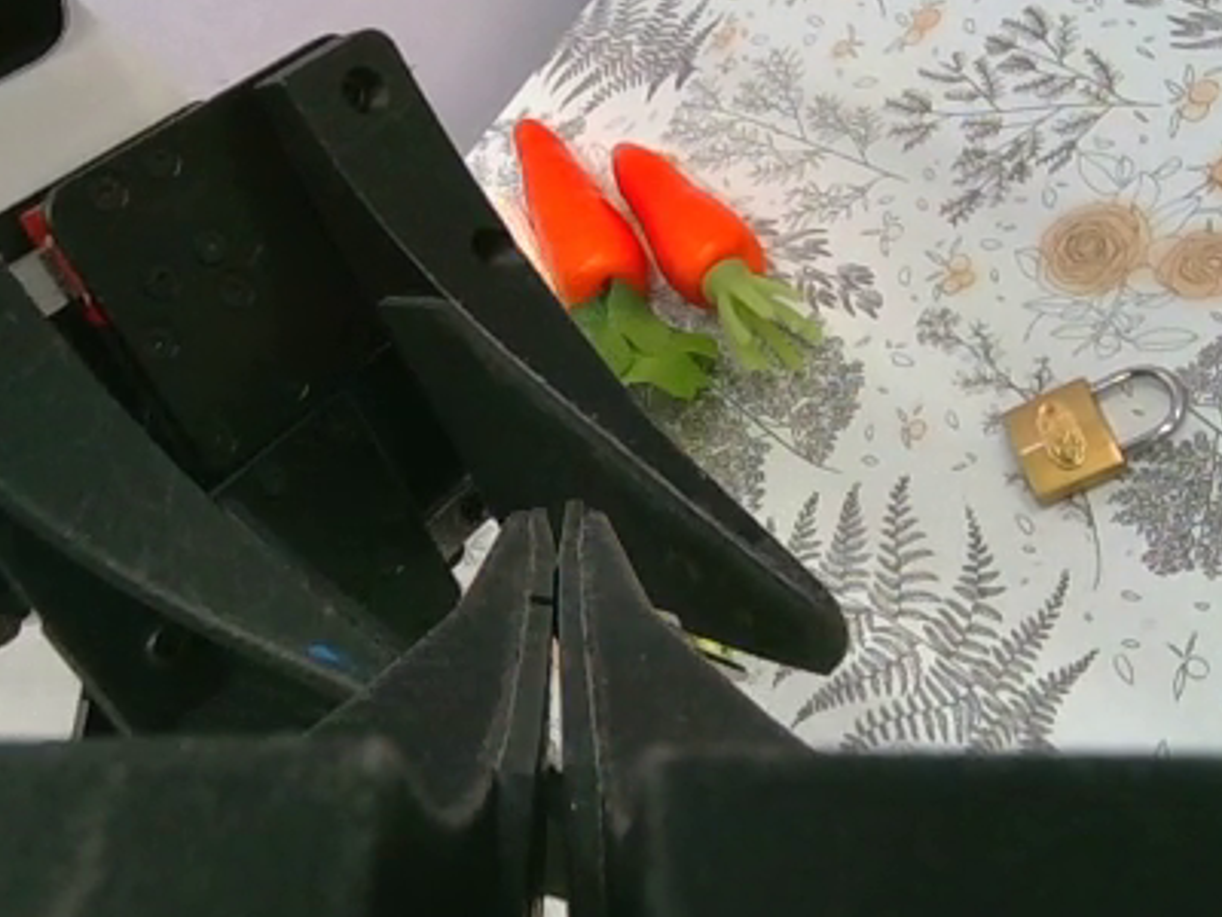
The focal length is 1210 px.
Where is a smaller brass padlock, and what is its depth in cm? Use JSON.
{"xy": [1070, 447], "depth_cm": 40.6}
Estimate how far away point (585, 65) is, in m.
0.696
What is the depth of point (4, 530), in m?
0.158
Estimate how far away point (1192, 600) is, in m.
0.372
